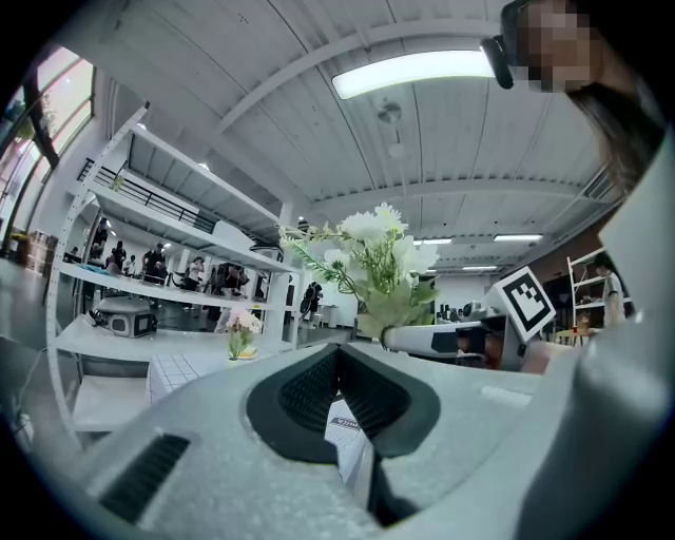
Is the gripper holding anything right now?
Nothing clearly visible in its jaws.

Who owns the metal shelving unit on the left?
The photo can't tell us that.

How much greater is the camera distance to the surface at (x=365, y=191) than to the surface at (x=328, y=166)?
16.6 inches

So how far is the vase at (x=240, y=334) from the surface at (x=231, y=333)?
2.0 inches

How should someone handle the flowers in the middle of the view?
Gently, without crushing the petals or stems.

